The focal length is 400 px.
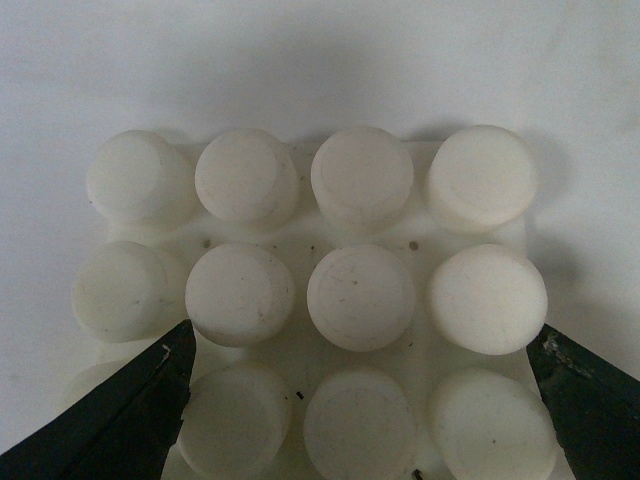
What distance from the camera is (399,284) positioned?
9.0 cm

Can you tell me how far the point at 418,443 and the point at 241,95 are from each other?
11.3 centimetres

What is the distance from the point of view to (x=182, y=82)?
0.129 meters

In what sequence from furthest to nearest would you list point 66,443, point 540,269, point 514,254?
1. point 540,269
2. point 514,254
3. point 66,443

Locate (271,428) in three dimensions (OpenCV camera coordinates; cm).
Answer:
(-1.1, 4.1, 8.9)

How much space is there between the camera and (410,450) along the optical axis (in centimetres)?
8.6

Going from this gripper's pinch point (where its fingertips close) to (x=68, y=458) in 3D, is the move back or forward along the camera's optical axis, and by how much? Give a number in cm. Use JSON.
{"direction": "back", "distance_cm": 4.2}

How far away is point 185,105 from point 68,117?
1.58 inches

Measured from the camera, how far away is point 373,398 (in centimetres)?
8.7

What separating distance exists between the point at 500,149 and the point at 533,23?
2.24 inches

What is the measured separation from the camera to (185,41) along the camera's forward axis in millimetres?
131

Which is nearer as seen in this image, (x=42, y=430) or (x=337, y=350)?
(x=42, y=430)

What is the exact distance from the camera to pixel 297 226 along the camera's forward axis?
11.1 cm

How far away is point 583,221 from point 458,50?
0.063 metres

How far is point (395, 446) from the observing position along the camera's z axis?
0.085m

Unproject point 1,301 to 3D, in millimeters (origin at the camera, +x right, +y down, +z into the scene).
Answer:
(-99, 18, 122)

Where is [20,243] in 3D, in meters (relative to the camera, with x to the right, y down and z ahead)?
(-0.095, 0.000, 0.125)

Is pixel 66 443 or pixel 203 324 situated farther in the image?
pixel 203 324

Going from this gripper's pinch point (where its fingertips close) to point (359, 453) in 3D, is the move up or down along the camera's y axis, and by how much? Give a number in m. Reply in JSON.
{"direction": "down", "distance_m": 0.022}

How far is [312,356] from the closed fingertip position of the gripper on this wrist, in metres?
0.013

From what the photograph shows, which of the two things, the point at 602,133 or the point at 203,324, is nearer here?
the point at 203,324

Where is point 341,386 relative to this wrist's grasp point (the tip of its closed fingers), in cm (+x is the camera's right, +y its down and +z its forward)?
(-0.3, 0.9, -1.2)

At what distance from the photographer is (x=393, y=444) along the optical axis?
3.36 inches

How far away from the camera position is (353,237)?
109 mm

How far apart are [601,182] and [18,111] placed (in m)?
0.184

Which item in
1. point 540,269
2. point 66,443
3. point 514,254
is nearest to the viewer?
point 66,443

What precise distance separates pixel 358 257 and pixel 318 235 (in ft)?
0.071
